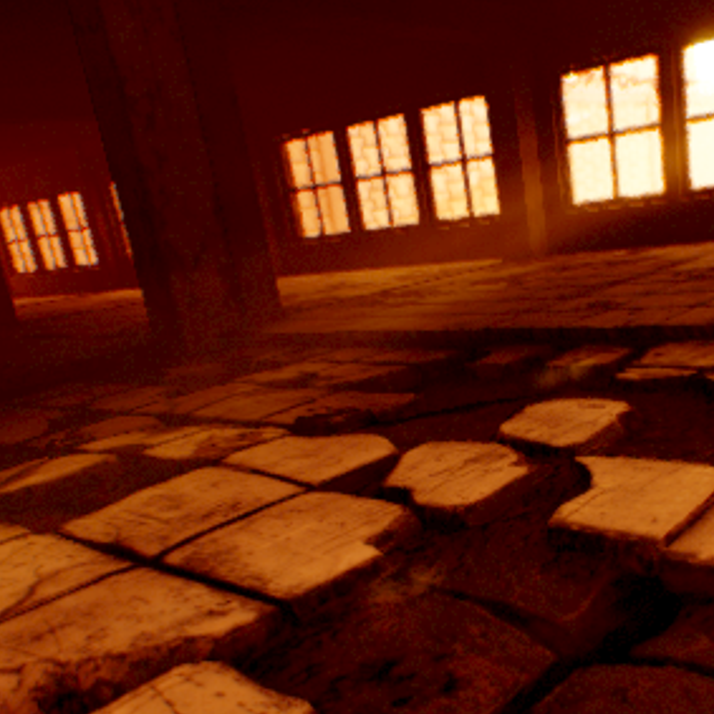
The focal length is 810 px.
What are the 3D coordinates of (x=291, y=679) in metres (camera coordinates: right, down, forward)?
(-0.12, 0.63, 1.54)

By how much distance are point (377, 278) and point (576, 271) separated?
321 centimetres

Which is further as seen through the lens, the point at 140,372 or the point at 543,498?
the point at 140,372

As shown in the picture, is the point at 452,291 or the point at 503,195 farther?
the point at 503,195

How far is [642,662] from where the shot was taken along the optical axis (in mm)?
1410

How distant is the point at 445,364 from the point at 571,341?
722 millimetres

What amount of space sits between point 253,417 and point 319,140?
168 ft

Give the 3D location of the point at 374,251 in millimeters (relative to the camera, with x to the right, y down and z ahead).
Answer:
(338, -1454, 11981)

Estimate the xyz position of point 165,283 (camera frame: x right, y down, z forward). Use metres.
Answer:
(-1.35, -0.49, 6.41)

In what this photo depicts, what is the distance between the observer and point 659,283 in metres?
5.49

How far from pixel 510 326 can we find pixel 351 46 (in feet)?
22.0

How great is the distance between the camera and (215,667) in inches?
57.1

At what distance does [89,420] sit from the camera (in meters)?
4.78

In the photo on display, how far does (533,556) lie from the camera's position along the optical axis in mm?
1839

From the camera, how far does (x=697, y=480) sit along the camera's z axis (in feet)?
6.43

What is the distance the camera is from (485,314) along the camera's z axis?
5350 mm

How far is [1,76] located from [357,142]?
47094 millimetres

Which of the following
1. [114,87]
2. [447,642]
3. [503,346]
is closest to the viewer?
[447,642]

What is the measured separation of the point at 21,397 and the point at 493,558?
15.4 ft

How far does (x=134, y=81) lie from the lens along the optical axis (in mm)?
6243

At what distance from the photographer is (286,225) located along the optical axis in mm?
13240

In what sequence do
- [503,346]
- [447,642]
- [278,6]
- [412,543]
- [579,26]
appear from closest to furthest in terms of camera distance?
1. [447,642]
2. [412,543]
3. [503,346]
4. [278,6]
5. [579,26]

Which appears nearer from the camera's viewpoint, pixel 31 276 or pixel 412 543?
pixel 412 543
